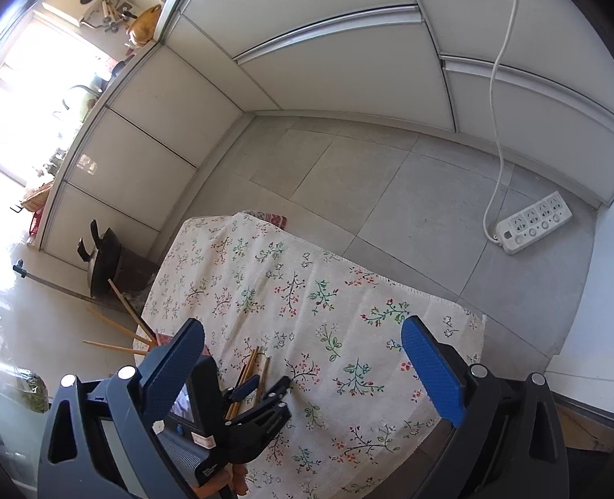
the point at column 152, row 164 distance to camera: 988 millimeters
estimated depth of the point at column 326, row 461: 206 millimeters
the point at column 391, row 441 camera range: 184 millimeters
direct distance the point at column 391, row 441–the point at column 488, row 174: 594 millimeters
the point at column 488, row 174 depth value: 463 millimeters
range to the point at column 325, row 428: 227 millimeters
